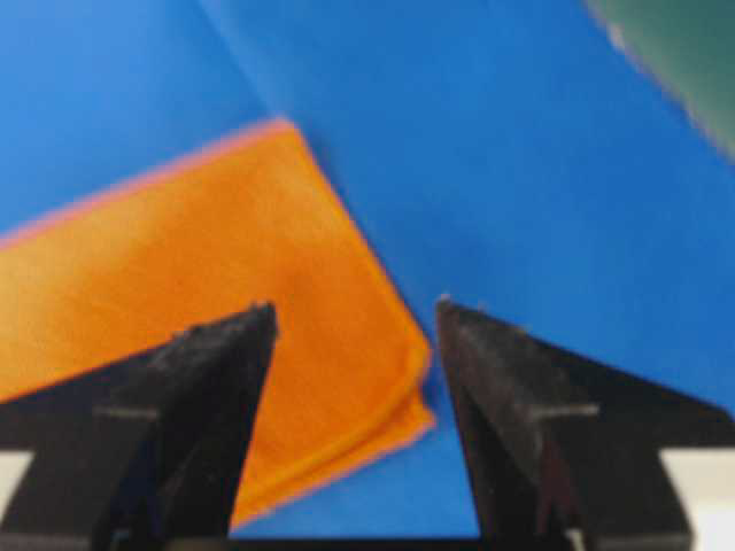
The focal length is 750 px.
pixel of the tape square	not found
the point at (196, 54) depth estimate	14.3 inches
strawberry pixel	strawberry not visible
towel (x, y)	(379, 380)
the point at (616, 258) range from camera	12.3 inches
